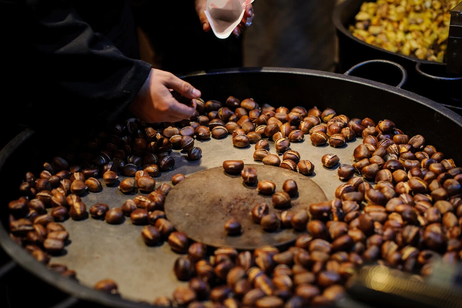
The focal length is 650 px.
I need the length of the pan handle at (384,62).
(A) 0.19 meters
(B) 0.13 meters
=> B
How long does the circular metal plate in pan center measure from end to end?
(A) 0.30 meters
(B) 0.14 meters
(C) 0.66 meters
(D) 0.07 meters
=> A
